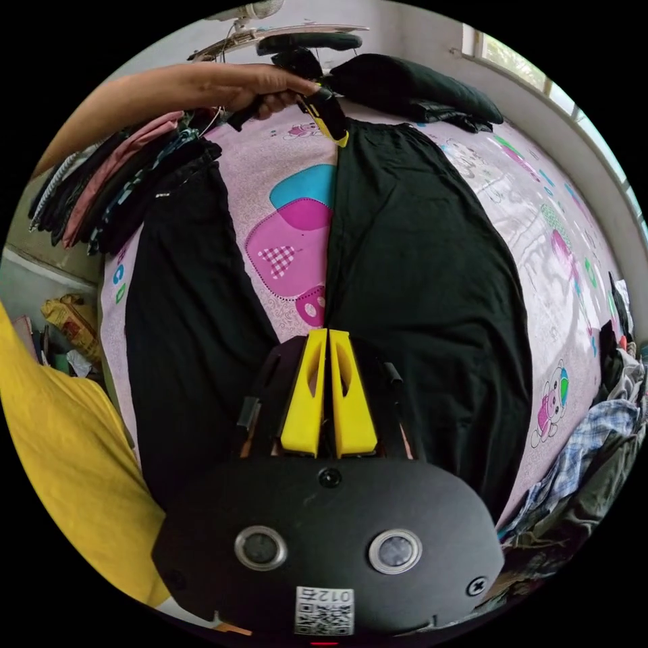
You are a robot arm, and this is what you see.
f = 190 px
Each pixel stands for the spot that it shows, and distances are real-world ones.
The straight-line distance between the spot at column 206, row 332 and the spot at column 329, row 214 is 18 centimeters.
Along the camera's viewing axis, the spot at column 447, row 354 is 14 centimeters out.
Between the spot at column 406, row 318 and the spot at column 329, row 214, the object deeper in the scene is the spot at column 329, row 214.
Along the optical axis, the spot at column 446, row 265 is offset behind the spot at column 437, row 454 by 3 centimeters.
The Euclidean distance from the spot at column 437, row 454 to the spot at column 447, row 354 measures 9 centimeters.
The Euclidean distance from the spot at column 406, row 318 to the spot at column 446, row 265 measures 7 centimeters.
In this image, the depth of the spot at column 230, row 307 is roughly 17 centimeters.
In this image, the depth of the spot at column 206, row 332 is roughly 17 centimeters.
